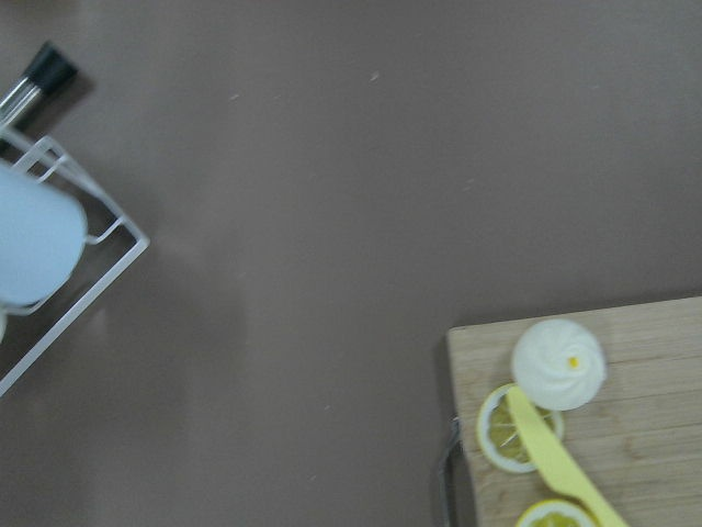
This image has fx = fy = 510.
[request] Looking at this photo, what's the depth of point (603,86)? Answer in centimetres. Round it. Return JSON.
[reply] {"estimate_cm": 42}
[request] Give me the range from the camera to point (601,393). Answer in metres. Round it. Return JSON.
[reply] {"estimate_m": 0.35}
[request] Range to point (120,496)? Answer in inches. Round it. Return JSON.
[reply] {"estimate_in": 14}
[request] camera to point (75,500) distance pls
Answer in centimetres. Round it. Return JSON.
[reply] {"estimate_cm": 37}
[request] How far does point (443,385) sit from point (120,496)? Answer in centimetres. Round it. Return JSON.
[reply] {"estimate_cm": 25}
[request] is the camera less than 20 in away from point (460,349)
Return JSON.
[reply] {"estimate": true}
